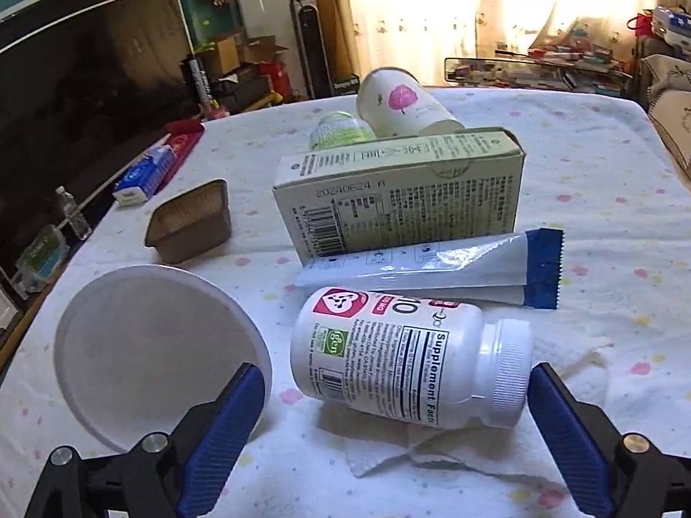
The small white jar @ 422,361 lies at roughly 11 cm from the camera.
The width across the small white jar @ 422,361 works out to 4 cm.
